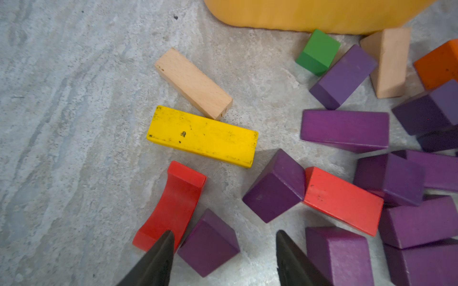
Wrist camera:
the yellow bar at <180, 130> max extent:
8.8 cm
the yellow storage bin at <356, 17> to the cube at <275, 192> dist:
16.8 cm
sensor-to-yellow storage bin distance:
14.7 cm
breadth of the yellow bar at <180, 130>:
2.9 cm
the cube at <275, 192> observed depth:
11.9 cm
